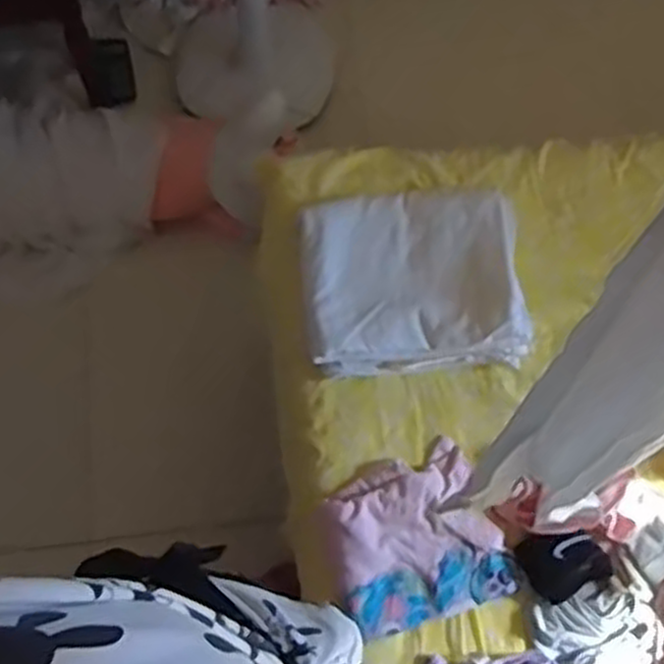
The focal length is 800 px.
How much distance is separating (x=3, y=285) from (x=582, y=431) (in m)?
1.320

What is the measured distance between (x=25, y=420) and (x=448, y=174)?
2.978ft

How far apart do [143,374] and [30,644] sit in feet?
4.365

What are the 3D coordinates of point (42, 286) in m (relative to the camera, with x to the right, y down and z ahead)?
(-0.549, -0.086, 1.532)

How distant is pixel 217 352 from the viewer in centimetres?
154.3

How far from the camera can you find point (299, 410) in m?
0.975

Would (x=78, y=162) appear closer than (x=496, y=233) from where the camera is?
No

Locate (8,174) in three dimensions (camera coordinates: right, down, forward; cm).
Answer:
(-60.6, -29.5, 151.4)

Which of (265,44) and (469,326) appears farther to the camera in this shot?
(265,44)

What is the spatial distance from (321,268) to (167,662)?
736mm

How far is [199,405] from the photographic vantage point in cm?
152.8

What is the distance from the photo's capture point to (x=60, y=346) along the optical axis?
152.6 centimetres

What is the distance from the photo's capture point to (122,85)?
1686mm

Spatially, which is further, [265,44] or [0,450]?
[265,44]

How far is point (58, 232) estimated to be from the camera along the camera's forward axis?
60.49 inches

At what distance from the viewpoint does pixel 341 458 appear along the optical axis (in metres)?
0.953

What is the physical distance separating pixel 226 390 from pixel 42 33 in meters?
0.880

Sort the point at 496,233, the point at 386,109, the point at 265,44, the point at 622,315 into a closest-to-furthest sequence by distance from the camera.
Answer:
1. the point at 622,315
2. the point at 496,233
3. the point at 265,44
4. the point at 386,109

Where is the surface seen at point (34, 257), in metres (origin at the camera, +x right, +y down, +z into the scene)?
(-0.564, -0.142, 1.530)

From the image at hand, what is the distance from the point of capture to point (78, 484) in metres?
1.480

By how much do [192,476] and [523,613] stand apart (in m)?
0.760

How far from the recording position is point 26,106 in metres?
1.515

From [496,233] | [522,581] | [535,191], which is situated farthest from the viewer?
[535,191]
